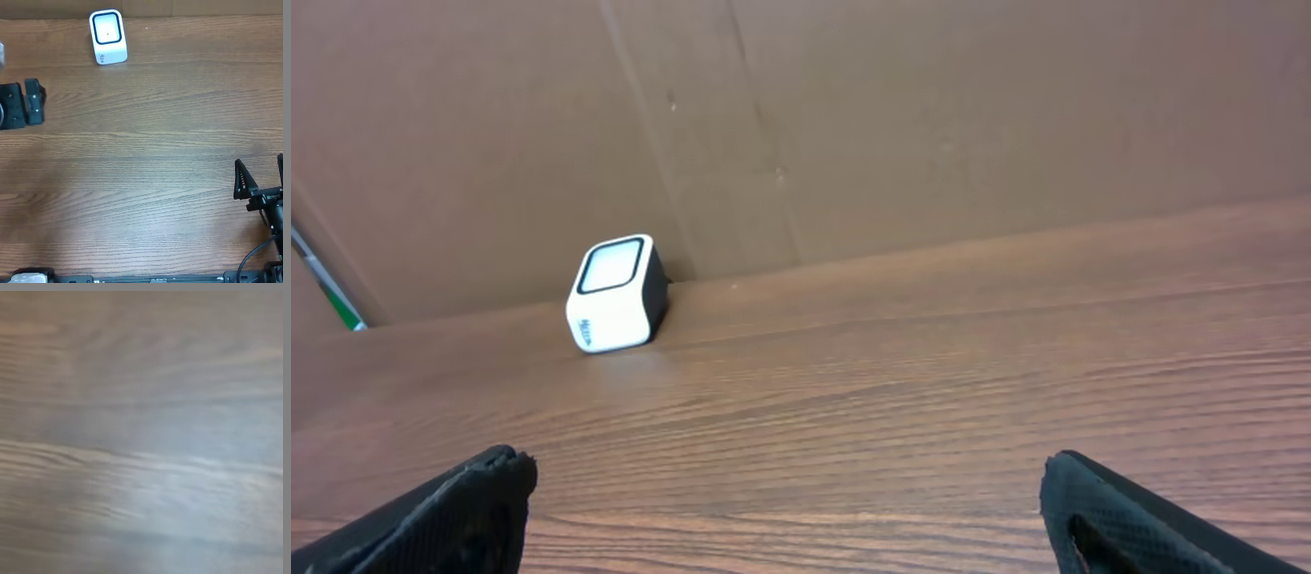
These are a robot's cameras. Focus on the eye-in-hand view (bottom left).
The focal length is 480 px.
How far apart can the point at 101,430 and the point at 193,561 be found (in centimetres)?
14.7

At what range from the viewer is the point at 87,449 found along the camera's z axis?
0.45m

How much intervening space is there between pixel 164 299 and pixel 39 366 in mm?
145

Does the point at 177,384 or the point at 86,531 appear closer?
the point at 86,531

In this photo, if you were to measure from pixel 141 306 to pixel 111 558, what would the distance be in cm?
24.8

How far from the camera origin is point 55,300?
480mm

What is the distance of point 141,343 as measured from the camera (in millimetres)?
476

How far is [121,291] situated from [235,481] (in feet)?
0.72

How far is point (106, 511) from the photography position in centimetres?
44.5

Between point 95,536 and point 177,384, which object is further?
point 177,384

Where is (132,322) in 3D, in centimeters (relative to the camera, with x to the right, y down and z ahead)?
(-1.0, -11.1, 48.0)

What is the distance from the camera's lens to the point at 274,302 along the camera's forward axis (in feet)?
1.61

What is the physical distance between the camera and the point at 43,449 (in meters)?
0.45

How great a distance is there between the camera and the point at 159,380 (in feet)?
1.54

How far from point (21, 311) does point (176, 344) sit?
161 millimetres

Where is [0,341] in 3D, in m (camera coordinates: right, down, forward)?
(-0.141, -0.091, 0.468)

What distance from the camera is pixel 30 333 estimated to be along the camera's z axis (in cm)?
47.2

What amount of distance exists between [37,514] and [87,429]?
0.302ft

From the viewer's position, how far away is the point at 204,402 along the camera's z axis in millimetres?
469

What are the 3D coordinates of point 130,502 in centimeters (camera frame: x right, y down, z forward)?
(-1.1, 6.4, 44.8)
